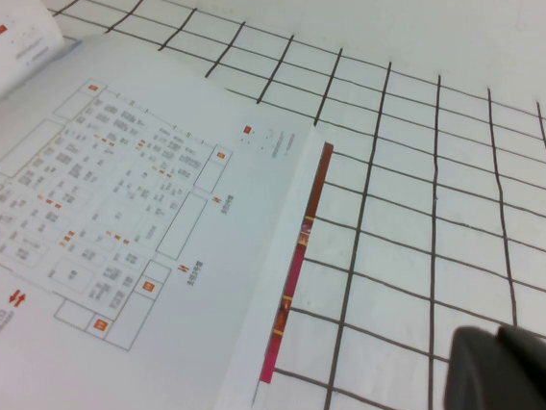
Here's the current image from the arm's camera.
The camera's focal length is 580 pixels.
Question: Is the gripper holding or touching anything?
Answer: No, nothing can be seen in the gripper's grasp.

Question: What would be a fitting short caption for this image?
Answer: A printed diagram resting on a gridded white surface.

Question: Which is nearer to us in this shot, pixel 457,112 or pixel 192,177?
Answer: pixel 192,177

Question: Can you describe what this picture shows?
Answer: A white printed page with a plan-like diagram in grey and orange lies on a white surface marked with a dark grid, with a dark shape at the lower right edge.

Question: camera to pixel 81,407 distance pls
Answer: 0.235 m

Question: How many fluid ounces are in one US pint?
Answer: There are 16 US fluid ounces in one US pint.

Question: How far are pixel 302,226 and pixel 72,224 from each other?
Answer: 0.130 m

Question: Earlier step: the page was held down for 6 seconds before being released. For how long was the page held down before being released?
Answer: 6 seconds

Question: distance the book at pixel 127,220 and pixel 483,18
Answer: 0.379 m

